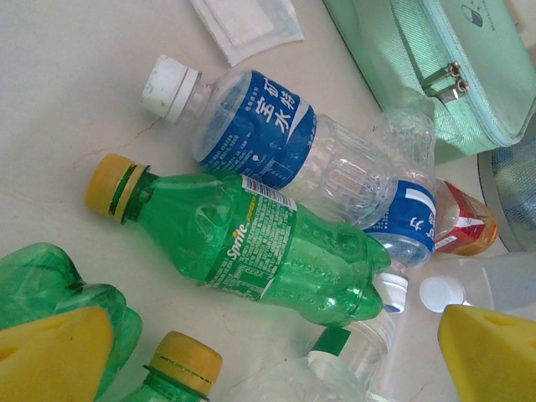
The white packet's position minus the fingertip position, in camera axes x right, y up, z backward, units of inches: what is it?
[-0.8, 6.7, -6.4]
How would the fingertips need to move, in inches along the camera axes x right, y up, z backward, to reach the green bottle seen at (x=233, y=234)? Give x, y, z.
[-0.7, 0.8, -2.2]
